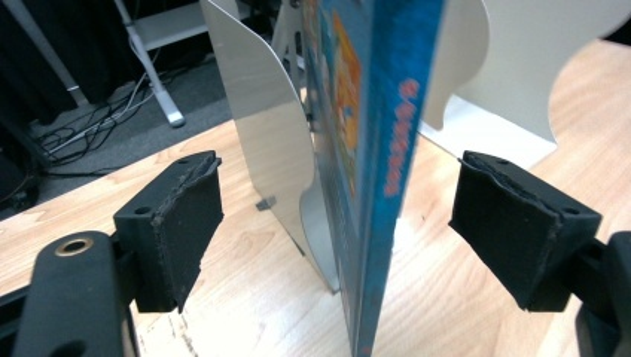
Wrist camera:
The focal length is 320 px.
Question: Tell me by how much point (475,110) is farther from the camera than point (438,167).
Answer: Something like 5.4 cm.

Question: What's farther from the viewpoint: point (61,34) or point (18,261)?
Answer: Looks like point (61,34).

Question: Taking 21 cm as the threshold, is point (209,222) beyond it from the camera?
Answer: No

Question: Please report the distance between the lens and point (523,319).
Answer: The depth is 20.8 cm.

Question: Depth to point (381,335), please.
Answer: Around 20.9 cm.

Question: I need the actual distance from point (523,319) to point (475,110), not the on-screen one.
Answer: 23.5 cm or so.

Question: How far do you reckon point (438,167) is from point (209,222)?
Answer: Just about 26.4 cm.

